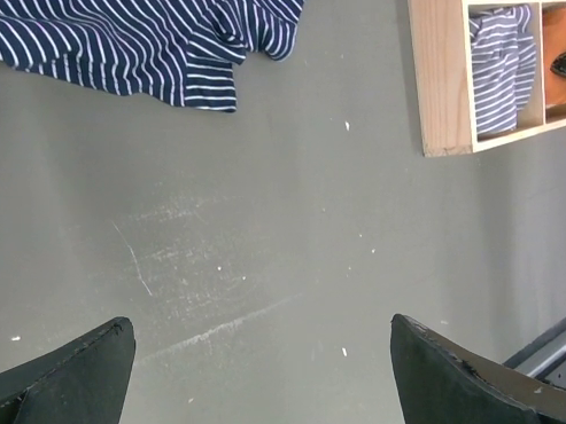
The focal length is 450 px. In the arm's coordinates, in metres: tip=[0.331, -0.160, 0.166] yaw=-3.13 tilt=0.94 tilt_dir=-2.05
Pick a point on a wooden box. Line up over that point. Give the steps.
Wooden box: at (444, 75)
Where the gripper would land: (130, 285)
Gap right in the picture ≈ 0.253 m
Gap up in the picture ≈ 0.162 m
Picture right, in the arm's axes = (cos(yaw), sin(yaw)) = (cos(-3.13), sin(-3.13)) = (-1.000, -0.012)
Picture up, in the arm's axes = (-sin(yaw), cos(yaw)) = (0.012, -1.000)
Move = gap right × picture right + gap up × picture up = 0.253 × (-1.000, -0.012) + 0.162 × (0.012, -1.000) = (-0.251, -0.165) m
Goal = tip + move = (0.331, -0.160) + (-0.251, -0.165) = (0.080, -0.325) m
Length of the move = √((-0.251)² + (-0.165)²) = 0.300 m
Already lined up (within 0.02 m)? 0.300 ≥ 0.02, so no
